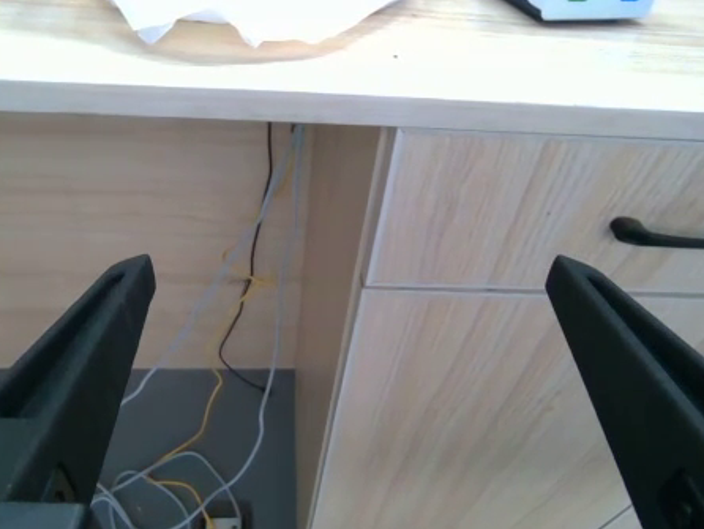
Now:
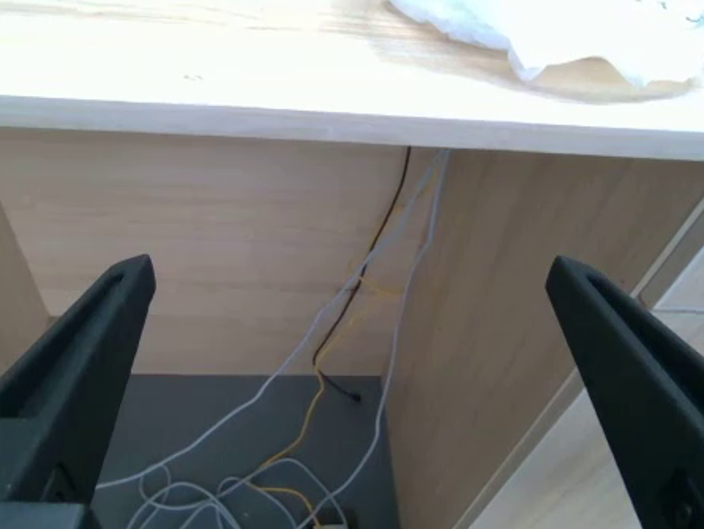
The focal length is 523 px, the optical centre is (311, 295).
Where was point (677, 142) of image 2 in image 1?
[289, 103]
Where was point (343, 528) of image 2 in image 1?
[236, 521]
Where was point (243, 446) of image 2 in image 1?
[145, 438]
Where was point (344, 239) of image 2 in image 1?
[224, 229]
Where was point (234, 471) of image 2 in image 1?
[132, 465]
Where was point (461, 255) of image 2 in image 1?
[310, 241]
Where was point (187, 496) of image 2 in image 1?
hidden
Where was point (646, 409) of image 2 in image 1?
on the gripper
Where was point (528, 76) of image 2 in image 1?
[149, 40]
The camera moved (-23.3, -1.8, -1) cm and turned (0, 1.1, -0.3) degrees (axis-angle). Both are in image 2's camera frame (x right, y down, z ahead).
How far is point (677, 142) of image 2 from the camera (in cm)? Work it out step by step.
Same point in image 1: (289, 103)
Lens distortion: small
With the camera's turn undone = (289, 103) rotated by (0, -1.1, 0.3) degrees = (280, 103)
Parallax in x = 280 - 677 = -397 px
Pixels from centre = 280 - 311 = -31 px
Depth = (focal length · move right - pixels from centre · move ahead) / parallax = (523 · (-23.3) - (-31) · (-1)) / (-397) = (-12185.9 - 31) / (-397) = -12216.9 / (-397) = 30.8 cm
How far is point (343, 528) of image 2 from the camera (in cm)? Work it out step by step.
Same point in image 1: (236, 521)
Lens distortion: small
With the camera's turn undone = (236, 521) rotated by (0, -1.1, 0.3) degrees = (225, 521)
Parallax in x = 225 - 343 = -118 px
Pixels from centre = 225 - 311 = -86 px
Depth = (focal length · move right - pixels from centre · move ahead) / parallax = (523 · (-23.3) - (-86) · (-1)) / (-118) = (-12185.9 - 86) / (-118) = -12271.9 / (-118) = 104.0 cm
